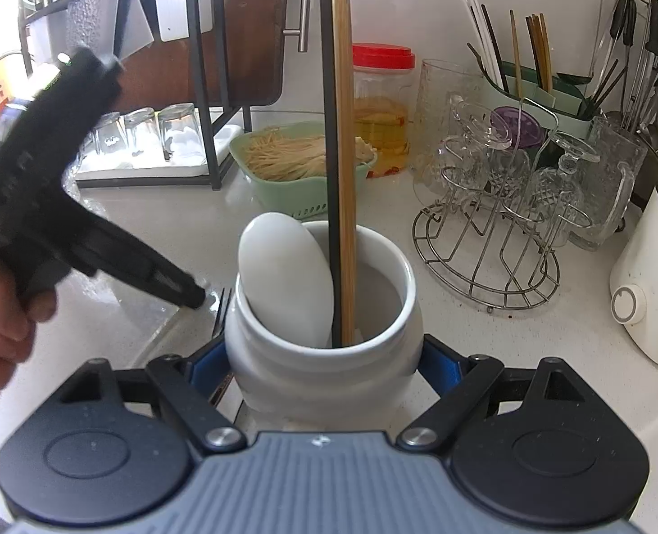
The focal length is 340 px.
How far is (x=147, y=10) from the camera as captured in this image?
25.2 cm

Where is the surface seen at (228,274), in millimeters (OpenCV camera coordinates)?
(-92, 7, 294)

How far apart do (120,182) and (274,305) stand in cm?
43.3

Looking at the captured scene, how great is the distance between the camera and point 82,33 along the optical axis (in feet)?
0.825

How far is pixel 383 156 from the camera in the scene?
0.411 metres

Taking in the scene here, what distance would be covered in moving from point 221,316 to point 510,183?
0.303 metres

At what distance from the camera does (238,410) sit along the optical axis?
8.01 inches

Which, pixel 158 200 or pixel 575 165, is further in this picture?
pixel 158 200

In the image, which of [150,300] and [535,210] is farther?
[535,210]

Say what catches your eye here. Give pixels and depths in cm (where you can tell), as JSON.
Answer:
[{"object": "fork", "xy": [223, 307]}, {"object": "white jar", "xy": [324, 383], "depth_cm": 8.3}, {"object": "wooden chopstick", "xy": [344, 163], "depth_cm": 9.6}, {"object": "white spoon", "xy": [286, 275], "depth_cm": 9.9}]

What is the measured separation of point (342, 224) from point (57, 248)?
4.94 inches

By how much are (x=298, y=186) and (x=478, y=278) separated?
0.190 meters

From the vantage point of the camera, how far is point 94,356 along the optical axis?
222mm

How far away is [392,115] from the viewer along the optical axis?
0.384m

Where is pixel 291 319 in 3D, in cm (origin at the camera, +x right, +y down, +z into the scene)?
(-1.1, 1.6, 10.0)

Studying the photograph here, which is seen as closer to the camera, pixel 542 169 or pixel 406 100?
pixel 542 169

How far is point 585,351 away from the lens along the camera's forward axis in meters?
0.234

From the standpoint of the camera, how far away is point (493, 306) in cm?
26.7
